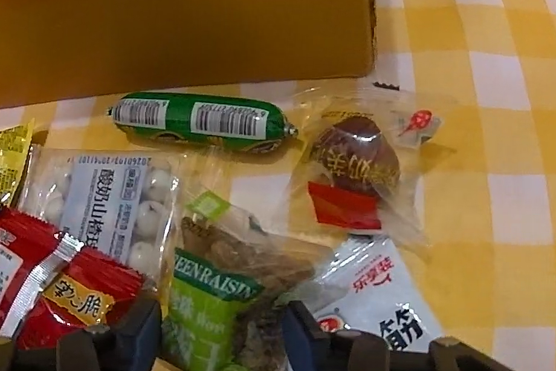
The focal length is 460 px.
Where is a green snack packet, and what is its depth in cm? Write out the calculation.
Location: (232, 123)
Endpoints: (200, 143), (205, 95)
Span in pixels = sqrt((205 - 200)^2 + (143 - 95)^2) = 48 px
Physical span: about 2.1 cm
Depth = focal length * physical span / span in pixels = 460 * 2.1 / 48 = 20.1 cm
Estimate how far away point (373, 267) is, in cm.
16.1
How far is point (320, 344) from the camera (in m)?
0.100
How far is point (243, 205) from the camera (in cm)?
19.1
